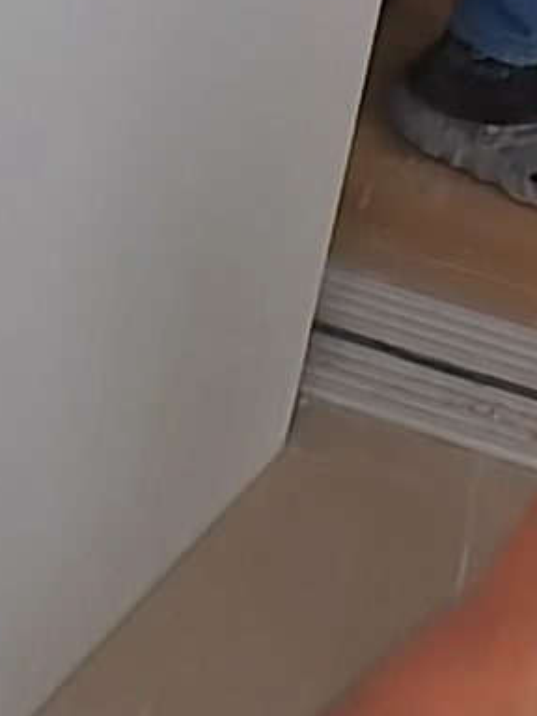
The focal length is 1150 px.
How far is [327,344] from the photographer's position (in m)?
1.044

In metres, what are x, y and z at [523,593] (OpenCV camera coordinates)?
(0.049, 0.045, 0.239)

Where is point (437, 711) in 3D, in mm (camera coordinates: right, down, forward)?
(34, 71, 253)

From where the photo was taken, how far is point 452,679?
250 millimetres

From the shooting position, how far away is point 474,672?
246mm

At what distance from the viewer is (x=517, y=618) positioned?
24.0 centimetres

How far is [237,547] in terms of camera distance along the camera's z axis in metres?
0.996

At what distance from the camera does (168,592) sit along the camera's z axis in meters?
0.955

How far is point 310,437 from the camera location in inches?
40.17

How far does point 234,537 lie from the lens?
99.6cm

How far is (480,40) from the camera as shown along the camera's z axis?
1032mm
